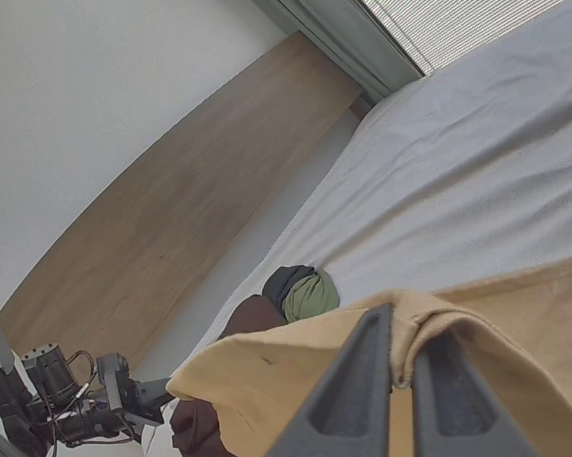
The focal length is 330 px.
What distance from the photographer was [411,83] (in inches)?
44.37

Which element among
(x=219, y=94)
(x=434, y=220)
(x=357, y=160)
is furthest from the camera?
(x=219, y=94)

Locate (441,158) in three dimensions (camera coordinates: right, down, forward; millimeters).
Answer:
(284, -123, 554)

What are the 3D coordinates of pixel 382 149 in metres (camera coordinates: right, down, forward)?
(0.258, -0.211, 0.862)

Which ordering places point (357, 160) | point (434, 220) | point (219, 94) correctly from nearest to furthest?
point (434, 220) < point (357, 160) < point (219, 94)

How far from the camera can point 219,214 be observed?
3.587ft

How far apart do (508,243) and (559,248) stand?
2.58 inches

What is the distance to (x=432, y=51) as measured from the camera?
1029 mm

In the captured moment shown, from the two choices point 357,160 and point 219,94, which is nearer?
point 357,160

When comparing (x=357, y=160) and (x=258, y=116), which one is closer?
(x=357, y=160)

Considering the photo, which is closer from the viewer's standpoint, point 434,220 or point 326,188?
point 434,220

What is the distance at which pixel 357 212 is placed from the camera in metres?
0.72

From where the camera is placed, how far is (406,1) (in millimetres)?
937

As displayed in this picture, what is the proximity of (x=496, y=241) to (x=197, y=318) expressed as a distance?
91.9 cm

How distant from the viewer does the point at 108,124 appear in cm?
104.7

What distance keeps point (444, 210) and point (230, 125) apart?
86.9cm

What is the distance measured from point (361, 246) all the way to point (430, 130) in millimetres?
327

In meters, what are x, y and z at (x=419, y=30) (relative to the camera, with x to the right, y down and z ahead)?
(0.463, -0.722, 0.995)

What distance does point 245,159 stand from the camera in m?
1.14

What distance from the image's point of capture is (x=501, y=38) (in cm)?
69.5

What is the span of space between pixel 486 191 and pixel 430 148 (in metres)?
0.26

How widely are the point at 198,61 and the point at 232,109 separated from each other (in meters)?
0.25

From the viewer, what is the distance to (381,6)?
1.02m
